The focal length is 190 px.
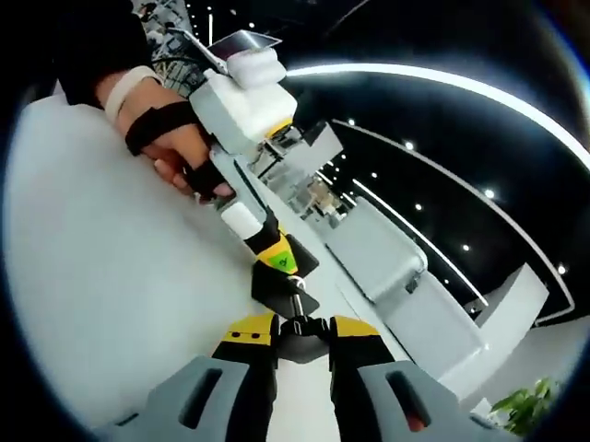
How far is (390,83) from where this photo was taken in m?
2.270

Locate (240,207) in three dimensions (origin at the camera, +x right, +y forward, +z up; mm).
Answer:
(-44, 128, 10)

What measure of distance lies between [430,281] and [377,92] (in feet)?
10.910

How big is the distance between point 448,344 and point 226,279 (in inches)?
27.77

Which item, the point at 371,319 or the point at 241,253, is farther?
the point at 371,319

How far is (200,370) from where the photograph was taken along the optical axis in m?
0.046

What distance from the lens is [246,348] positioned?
0.066m

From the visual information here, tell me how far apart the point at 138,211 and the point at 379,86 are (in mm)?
3585

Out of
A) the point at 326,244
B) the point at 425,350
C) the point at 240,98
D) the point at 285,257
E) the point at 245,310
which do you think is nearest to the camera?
the point at 240,98

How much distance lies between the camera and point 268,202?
51.0 centimetres

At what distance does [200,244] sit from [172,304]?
0.067 meters

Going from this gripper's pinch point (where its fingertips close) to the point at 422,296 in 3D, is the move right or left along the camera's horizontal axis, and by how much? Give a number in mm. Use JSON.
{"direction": "right", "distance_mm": 403}

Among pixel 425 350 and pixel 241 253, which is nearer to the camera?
pixel 241 253

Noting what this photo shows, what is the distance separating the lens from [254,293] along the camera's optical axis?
0.477ft

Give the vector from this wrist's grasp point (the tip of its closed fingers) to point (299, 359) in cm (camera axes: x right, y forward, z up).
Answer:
(-1.4, -3.1, -2.9)

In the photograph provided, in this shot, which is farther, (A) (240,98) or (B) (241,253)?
(B) (241,253)

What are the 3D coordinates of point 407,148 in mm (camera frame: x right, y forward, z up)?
(1816, 2886, 1281)

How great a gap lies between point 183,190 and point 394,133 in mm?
3839

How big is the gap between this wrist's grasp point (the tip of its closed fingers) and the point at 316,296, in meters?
0.160

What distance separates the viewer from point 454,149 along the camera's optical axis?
214.5 centimetres

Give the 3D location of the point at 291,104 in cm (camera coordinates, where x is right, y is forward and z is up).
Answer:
(-0.9, 12.4, 8.6)

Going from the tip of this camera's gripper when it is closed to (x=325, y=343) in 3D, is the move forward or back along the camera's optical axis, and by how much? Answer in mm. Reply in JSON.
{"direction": "back", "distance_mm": 33}

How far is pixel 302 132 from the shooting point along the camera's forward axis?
72.55 inches

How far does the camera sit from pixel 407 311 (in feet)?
1.850

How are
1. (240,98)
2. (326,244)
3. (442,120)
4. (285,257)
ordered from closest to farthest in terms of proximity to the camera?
(240,98) → (285,257) → (326,244) → (442,120)

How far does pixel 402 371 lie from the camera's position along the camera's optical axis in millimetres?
47

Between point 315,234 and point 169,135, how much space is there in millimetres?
796
